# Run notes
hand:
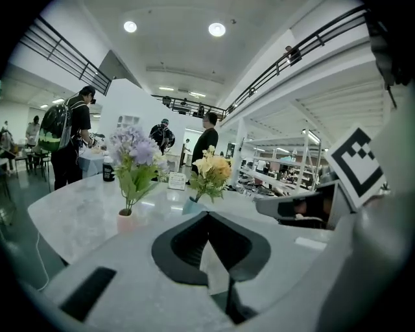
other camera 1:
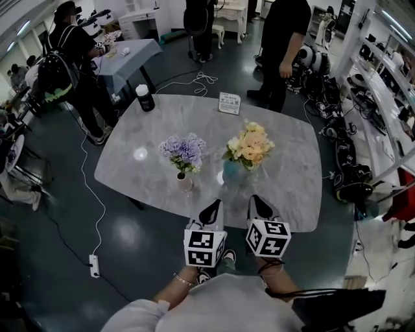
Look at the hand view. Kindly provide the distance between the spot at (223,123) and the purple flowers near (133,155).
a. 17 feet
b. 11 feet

a

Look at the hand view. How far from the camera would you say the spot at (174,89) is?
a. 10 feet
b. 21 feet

b

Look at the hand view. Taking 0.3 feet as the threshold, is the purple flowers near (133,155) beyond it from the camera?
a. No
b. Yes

b

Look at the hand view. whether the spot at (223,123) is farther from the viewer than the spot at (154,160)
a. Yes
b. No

a

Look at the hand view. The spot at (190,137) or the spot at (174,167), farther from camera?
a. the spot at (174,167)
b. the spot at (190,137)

b

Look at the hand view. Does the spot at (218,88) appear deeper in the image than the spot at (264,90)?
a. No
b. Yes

b

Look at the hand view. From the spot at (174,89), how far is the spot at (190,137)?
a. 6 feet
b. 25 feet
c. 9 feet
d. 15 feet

d

